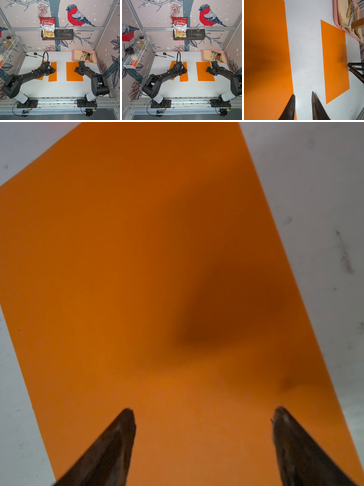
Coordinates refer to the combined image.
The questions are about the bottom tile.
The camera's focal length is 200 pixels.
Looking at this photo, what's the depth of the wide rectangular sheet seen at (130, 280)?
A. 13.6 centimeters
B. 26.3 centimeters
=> A
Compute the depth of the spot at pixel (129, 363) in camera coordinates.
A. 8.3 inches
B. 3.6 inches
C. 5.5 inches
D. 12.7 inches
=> C
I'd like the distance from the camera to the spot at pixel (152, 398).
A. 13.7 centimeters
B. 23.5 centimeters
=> A
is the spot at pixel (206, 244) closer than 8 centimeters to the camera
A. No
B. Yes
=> A
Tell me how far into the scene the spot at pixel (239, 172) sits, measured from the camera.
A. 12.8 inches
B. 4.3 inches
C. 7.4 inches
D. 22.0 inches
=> B
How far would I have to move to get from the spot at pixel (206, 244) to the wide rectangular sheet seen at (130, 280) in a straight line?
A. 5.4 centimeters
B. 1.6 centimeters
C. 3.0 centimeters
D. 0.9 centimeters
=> A
